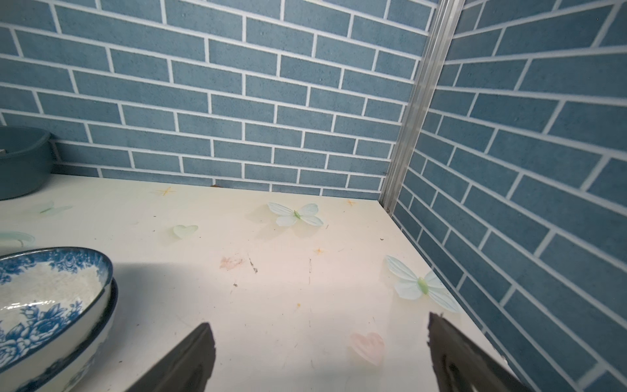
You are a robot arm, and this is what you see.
For alignment with the blue floral bowl at pixel (55, 282), is a rightward move of the end effector required? Reply YES or NO.
NO.

How far does the TCP still need to travel forward to reach the level of the blue floral bowl at pixel (55, 282)?
Approximately 7.4 cm.

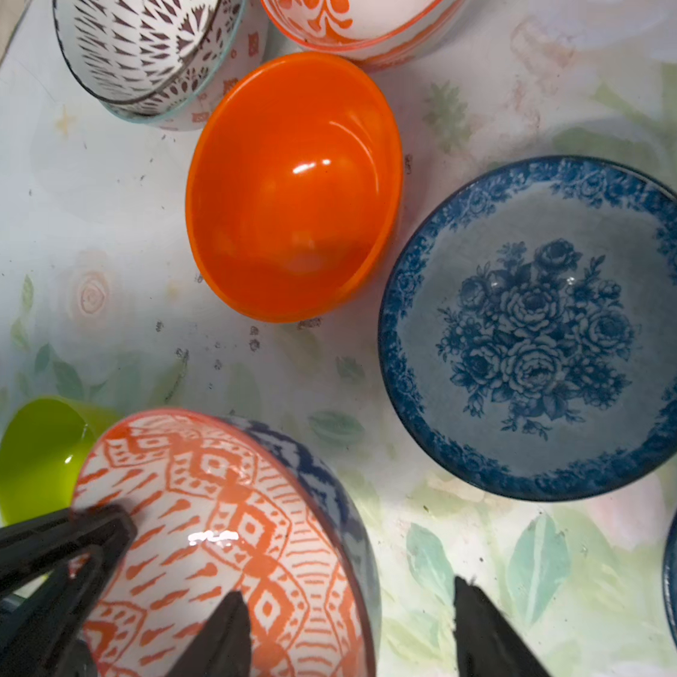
For alignment with the plain orange bowl at pixel (298, 163), is a rightward move of the end effector required? Reply YES or NO.
NO.

How far does the TCP still need to travel forward to reach the level of the orange-white patterned bowl at pixel (230, 522)?
Approximately 4.9 cm.

